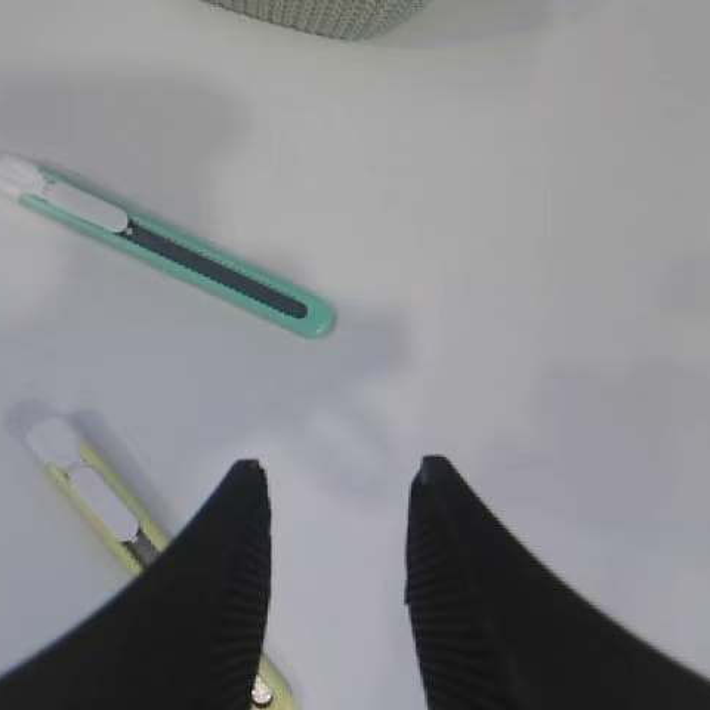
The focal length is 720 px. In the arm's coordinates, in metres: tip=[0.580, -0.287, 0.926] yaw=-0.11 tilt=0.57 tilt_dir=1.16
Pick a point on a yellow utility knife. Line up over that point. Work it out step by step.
Yellow utility knife: at (98, 494)
Spot straight below the gripper: (253, 444)
Gap right in the picture ≈ -0.051 m
Gap up in the picture ≈ -0.015 m
Picture right, in the arm's axes = (cos(yaw), sin(yaw)) = (cos(-0.11), sin(-0.11)) = (0.994, -0.110)
Picture up, in the arm's axes = (-sin(yaw), cos(yaw)) = (0.110, 0.994)
Move = gap right × picture right + gap up × picture up = -0.051 × (0.994, -0.110) + (-0.015) × (0.110, 0.994) = (-0.052, -0.009) m
New position = tip + move = (0.580, -0.287) + (-0.052, -0.009) = (0.528, -0.296) m
Length of the move = √((-0.052)² + (-0.009)²) = 0.053 m
Already lined up (within 0.02 m)? 0.053 ≥ 0.02, so no
